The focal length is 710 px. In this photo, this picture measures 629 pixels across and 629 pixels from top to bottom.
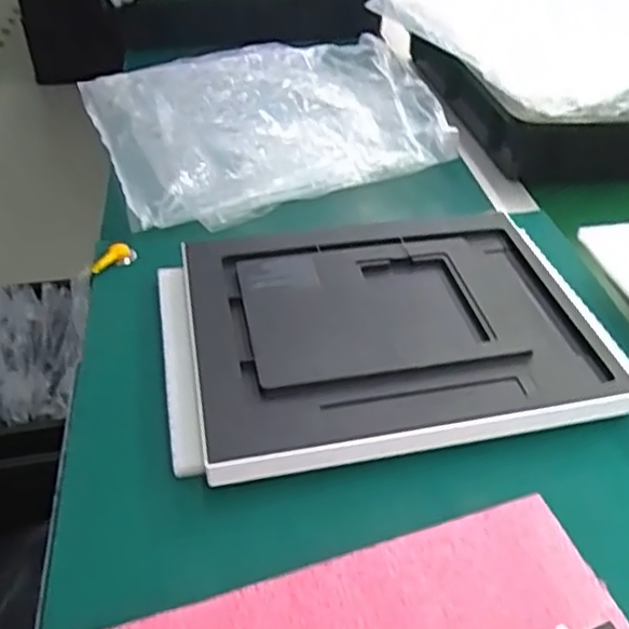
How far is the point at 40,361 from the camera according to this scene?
128.2 centimetres

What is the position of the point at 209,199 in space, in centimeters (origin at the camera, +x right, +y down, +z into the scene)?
(-10.3, -11.5, 71.6)

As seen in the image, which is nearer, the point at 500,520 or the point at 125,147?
the point at 500,520

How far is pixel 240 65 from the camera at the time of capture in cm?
92.7

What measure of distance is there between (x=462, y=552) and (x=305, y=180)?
435 mm

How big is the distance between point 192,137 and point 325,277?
31.1 cm

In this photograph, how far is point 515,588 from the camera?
378 mm

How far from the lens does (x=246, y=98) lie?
87.0 centimetres

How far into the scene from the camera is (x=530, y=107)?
2.436 ft

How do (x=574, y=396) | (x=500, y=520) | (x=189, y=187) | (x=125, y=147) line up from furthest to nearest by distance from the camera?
(x=125, y=147) > (x=189, y=187) > (x=574, y=396) > (x=500, y=520)

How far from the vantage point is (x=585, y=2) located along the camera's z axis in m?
1.045

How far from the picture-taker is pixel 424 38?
35.47 inches

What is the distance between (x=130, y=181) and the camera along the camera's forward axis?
2.420 feet

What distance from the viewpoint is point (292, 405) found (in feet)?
1.586

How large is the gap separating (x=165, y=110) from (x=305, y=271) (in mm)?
373

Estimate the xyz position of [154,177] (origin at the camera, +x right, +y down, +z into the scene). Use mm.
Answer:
(-163, -141, 745)

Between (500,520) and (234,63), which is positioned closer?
(500,520)

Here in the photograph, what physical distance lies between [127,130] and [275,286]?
14.03 inches

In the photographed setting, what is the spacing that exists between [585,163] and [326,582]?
1.895ft

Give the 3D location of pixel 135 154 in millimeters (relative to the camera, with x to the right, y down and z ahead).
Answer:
(-194, -174, 792)

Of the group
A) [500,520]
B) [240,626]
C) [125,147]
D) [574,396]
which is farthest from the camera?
[125,147]

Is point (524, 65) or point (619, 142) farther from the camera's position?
point (524, 65)

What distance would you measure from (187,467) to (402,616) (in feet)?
0.556
